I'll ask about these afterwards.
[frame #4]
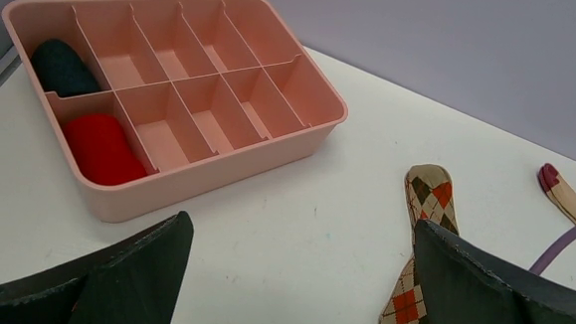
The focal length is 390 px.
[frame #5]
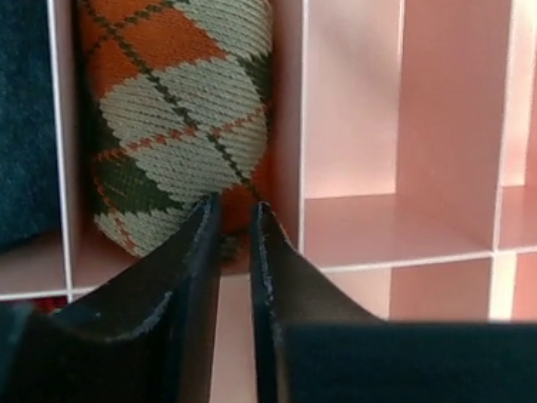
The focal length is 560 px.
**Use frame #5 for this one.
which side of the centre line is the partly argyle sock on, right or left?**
Left.

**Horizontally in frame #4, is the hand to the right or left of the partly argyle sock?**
Left.

